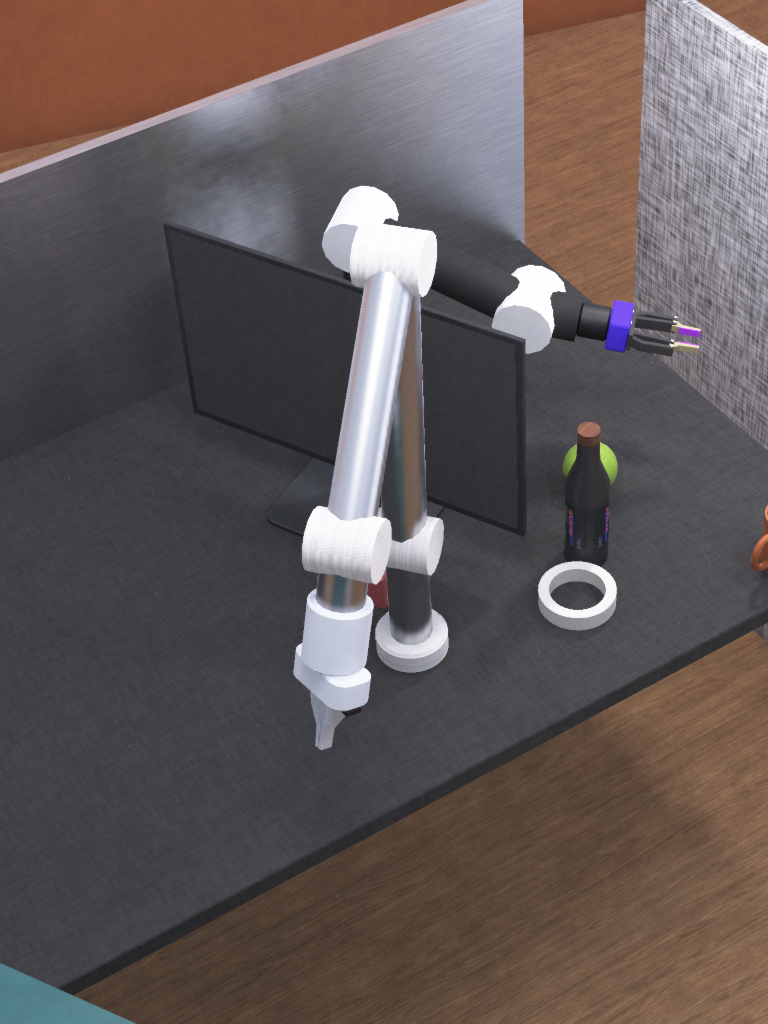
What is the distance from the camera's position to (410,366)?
224.2 cm

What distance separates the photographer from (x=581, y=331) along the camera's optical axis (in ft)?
8.846

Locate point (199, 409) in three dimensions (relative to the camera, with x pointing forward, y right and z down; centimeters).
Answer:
(282.2, -26.6, -14.8)

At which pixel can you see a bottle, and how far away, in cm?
[587, 501], 258.0 cm

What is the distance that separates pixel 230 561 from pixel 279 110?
651 mm

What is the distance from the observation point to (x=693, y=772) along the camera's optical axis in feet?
11.110

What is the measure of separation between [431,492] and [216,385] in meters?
0.354

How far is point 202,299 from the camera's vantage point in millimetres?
2660

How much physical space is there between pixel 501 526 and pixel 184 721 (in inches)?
19.53

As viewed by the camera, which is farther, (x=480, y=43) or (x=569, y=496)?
(x=480, y=43)

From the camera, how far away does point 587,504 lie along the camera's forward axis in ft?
8.476

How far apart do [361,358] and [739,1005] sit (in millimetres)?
1435

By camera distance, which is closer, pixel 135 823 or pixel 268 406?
pixel 135 823

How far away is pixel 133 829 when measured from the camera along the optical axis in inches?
94.38

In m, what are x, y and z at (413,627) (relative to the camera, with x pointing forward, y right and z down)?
(2.519, 0.038, 0.149)

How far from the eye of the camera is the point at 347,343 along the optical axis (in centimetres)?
255.7

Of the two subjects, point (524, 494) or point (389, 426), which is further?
point (524, 494)

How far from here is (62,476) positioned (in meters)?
2.866
